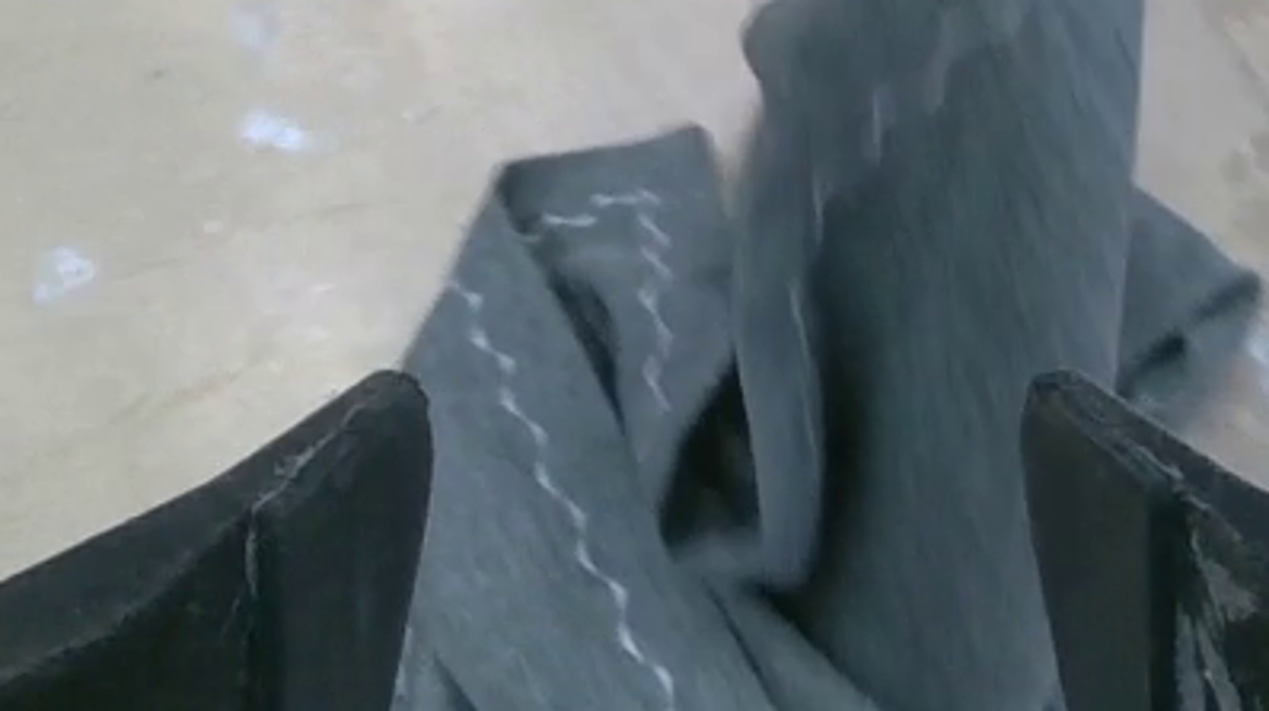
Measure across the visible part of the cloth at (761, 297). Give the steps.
Physical size ≈ 20.8 cm
Opposite edges: (454, 265), (1234, 348)
Apparent size = sqrt((1234 - 454)^2 + (348 - 265)^2) = 784 px
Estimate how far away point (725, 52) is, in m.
0.43
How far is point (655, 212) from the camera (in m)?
0.37
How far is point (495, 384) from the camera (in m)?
0.34
